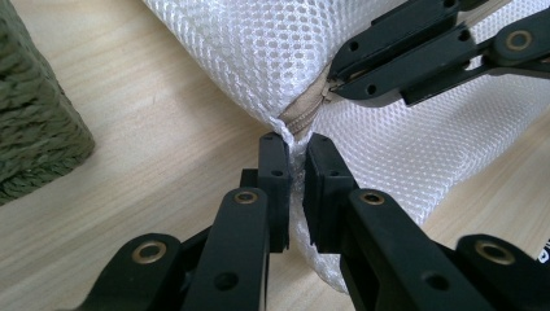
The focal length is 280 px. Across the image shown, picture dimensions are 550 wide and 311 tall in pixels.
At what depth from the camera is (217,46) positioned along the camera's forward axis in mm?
97

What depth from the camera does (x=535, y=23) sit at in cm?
6.9

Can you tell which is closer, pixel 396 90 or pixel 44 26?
pixel 396 90

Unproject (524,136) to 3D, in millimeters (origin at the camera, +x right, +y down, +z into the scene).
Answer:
(182, -13, 202)

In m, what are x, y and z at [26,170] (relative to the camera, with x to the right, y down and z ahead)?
(-0.084, 0.005, 0.095)

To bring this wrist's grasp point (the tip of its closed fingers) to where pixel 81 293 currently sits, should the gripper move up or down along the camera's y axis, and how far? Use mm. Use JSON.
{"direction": "down", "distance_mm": 42}

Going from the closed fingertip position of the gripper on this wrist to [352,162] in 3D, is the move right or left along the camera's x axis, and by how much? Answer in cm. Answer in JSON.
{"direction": "right", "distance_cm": 2.4}

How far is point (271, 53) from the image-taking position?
0.094 m

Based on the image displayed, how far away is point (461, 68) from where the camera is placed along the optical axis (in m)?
0.081

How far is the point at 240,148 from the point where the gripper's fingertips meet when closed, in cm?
3.4

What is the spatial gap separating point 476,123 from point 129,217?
0.187 m

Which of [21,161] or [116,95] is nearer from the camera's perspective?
[21,161]

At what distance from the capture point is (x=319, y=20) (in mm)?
95

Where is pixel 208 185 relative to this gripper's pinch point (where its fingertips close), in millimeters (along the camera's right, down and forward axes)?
(-39, 7, 9)

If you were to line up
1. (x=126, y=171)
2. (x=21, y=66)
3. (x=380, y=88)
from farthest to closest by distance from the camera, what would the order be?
(x=126, y=171) > (x=380, y=88) > (x=21, y=66)

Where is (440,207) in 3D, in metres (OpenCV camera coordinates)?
(0.094, 0.030, 0.158)

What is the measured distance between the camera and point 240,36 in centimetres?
9.4

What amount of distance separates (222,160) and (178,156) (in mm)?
19

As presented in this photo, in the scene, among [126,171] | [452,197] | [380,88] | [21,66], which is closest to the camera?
[21,66]

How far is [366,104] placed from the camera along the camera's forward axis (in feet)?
0.303

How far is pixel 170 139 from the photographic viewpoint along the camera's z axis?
12.3 cm

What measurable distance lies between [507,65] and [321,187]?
0.197 ft

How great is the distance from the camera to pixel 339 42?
96 millimetres

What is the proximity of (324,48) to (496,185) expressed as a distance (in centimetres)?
15.9

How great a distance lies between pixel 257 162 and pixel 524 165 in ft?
0.625

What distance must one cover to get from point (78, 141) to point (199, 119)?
0.160 ft

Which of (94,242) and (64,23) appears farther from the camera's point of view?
(64,23)
